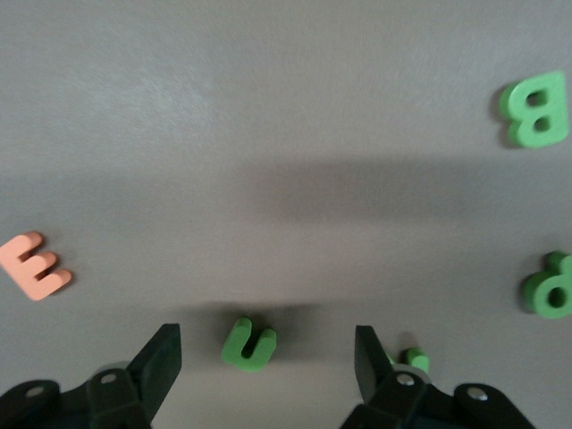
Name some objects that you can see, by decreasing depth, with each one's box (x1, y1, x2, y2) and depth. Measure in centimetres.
green letter: [524, 251, 572, 319], 18.1 cm
green letter: [222, 317, 277, 372], 17.8 cm
green letter: [500, 71, 568, 148], 15.8 cm

